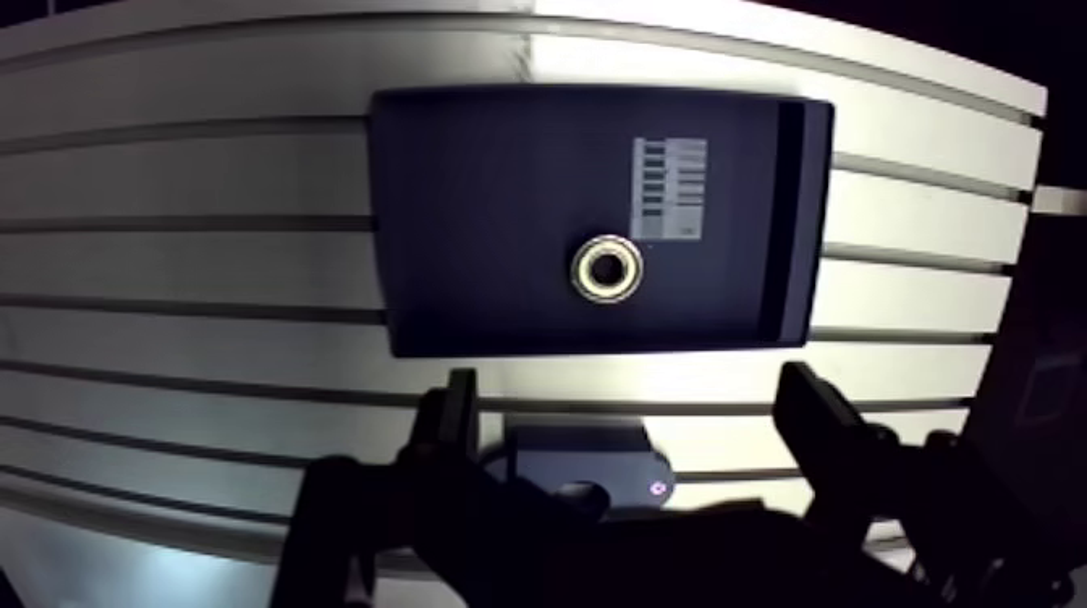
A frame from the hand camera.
- What camera-frame translation would place the pale barcode label at pixel (670, 159) exactly where the small shiny metal bearing at pixel (605, 269) is (left/right, up/down, forward/back)?
(1) right by 3 cm, down by 5 cm, forward by 2 cm
(2) left by 3 cm, up by 5 cm, forward by 2 cm
(3) left by 3 cm, down by 5 cm, forward by 2 cm
(4) right by 3 cm, up by 5 cm, forward by 2 cm
- (3) left by 3 cm, down by 5 cm, forward by 2 cm
- If the fingers spread to 6 cm, is the small shiny metal bearing too wide for them?
(1) Yes
(2) No
- (2) No
